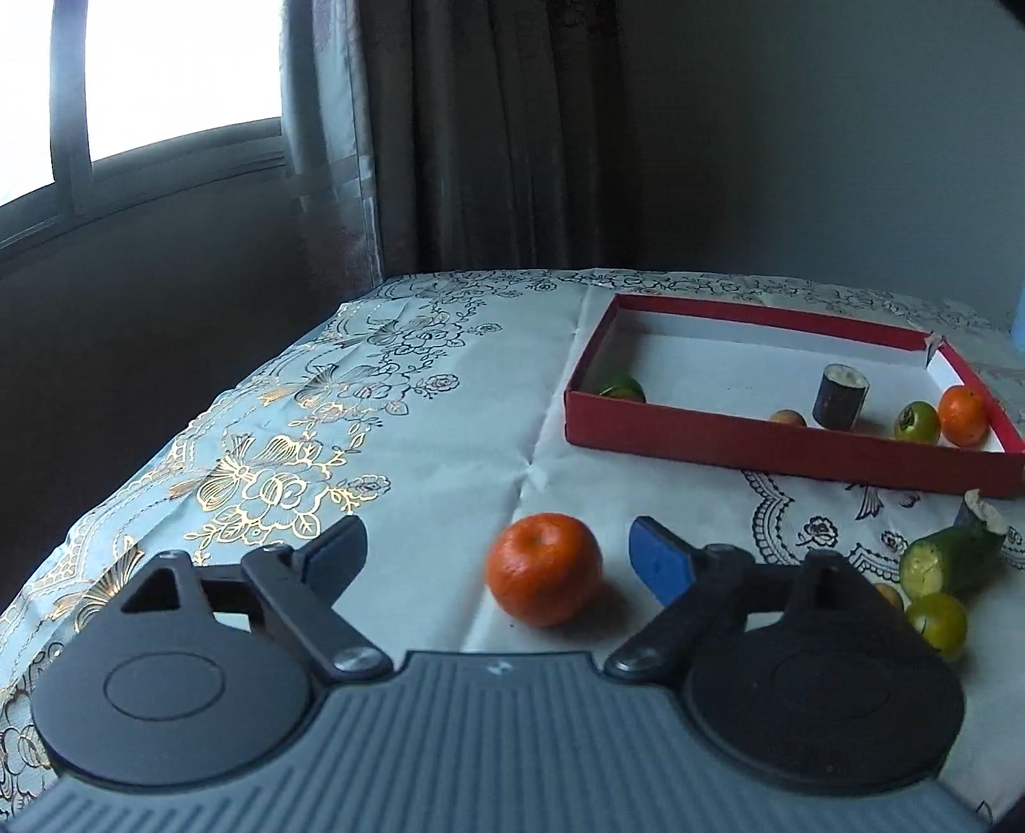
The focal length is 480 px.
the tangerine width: 4 cm
